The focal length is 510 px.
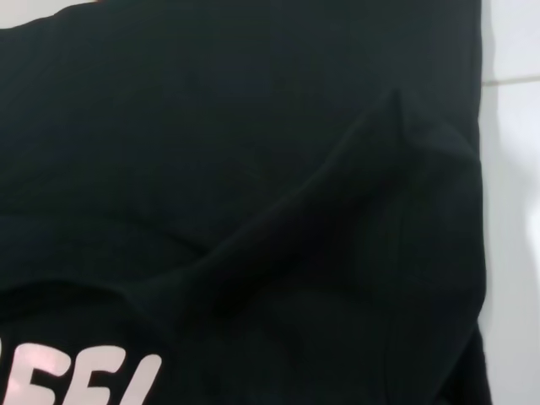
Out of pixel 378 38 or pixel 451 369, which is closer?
pixel 451 369

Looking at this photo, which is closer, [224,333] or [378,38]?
[224,333]

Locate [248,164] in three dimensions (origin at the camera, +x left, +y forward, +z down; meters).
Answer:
(0.017, 0.324, -0.025)

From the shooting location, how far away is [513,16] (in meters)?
0.325

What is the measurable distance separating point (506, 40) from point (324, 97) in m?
0.115

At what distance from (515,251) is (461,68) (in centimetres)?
12.6

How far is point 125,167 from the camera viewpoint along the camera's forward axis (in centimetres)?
35.6

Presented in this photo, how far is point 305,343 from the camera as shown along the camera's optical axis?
249 mm

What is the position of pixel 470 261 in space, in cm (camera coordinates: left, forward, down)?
(-9.3, 24.5, 2.7)

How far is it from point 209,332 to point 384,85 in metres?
0.184

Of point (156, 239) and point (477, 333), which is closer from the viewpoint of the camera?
point (477, 333)

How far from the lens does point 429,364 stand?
226mm

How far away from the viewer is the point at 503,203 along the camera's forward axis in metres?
0.258

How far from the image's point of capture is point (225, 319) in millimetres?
271

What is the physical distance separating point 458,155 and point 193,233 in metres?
0.156

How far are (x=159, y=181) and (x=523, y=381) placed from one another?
23.5cm

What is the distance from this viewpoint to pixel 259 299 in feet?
0.890

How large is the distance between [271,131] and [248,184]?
4.2 cm

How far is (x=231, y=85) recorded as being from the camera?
14.36 inches

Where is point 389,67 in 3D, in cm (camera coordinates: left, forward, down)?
(-7.4, 33.2, -8.8)

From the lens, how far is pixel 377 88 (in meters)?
0.326
